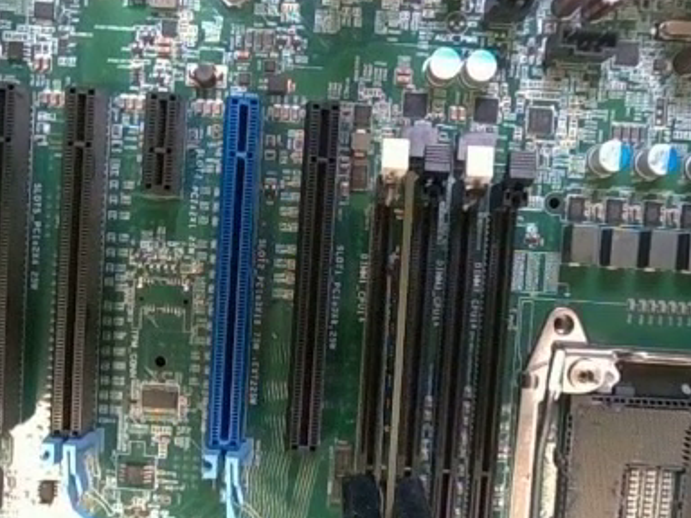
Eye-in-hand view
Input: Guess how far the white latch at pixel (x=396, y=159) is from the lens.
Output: Approximately 17.0 cm
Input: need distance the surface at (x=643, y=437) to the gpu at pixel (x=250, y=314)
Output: Gpu not visible
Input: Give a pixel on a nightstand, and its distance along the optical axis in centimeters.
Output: Not in the image
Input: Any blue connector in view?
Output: Yes
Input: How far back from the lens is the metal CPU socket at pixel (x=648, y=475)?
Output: Approximately 19.0 cm
